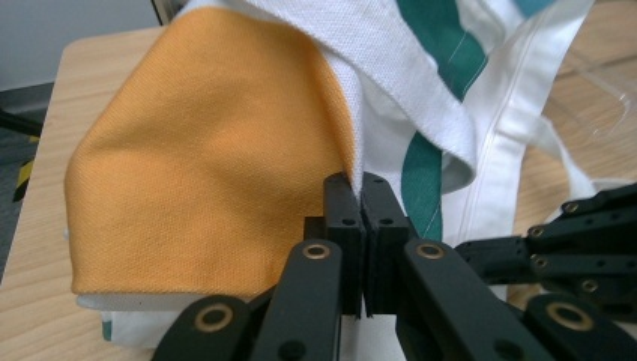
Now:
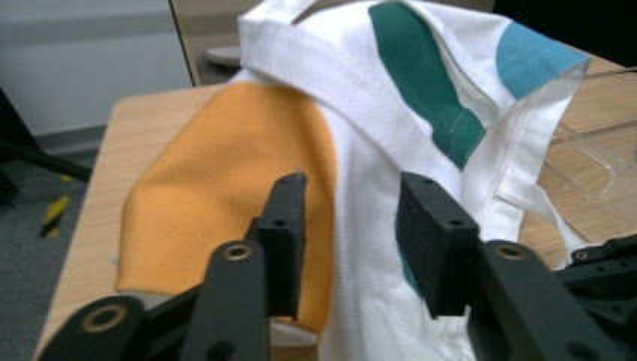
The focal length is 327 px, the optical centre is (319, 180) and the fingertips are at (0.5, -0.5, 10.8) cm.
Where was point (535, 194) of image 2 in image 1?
[539, 127]
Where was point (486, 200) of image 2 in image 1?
[486, 136]
